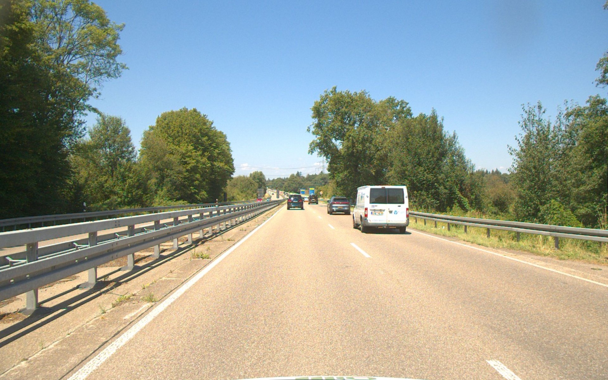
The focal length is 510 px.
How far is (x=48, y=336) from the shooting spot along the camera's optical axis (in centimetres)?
567

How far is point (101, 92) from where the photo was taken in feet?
132

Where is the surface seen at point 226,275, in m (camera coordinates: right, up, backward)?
(-1.61, -1.66, -10.03)

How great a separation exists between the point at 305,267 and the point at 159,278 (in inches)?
126

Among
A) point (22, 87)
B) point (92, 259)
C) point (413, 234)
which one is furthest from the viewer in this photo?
point (22, 87)

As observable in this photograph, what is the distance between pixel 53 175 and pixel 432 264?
2929cm

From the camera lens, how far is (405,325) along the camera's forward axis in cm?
623

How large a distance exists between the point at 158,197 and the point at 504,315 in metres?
65.3

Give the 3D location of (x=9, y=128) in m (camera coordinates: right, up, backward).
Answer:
(-15.00, 2.77, -25.58)

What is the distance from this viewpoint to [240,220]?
30517 mm

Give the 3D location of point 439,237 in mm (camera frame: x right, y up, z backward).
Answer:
(5345, -1962, -20954)

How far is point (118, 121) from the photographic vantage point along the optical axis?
184 ft

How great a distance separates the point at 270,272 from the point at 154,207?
47.8 m

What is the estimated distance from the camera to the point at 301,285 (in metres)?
8.99

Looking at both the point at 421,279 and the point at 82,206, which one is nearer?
the point at 421,279

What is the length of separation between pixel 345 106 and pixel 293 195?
780 inches

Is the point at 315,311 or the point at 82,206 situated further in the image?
the point at 82,206

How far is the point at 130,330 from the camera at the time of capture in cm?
591

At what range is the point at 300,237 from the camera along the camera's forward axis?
20.4 m

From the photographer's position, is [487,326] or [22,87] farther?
[22,87]

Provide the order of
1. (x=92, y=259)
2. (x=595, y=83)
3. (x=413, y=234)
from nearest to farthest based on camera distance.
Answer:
1. (x=92, y=259)
2. (x=413, y=234)
3. (x=595, y=83)

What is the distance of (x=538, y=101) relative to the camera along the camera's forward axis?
2604 cm

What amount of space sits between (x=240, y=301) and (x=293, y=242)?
10.3 meters
